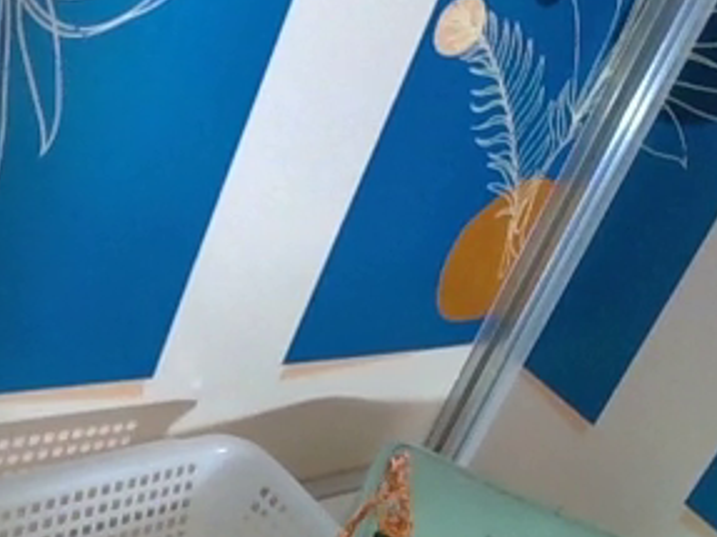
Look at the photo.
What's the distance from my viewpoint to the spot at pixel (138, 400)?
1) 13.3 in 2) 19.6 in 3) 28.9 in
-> 3) 28.9 in
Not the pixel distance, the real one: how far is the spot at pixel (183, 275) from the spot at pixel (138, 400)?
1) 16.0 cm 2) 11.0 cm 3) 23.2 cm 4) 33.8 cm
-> 2) 11.0 cm
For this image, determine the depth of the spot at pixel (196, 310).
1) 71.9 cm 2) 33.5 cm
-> 1) 71.9 cm
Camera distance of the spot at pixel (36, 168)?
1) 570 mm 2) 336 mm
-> 1) 570 mm
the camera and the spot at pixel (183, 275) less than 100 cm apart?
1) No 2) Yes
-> 2) Yes
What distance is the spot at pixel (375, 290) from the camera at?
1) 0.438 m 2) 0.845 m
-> 2) 0.845 m
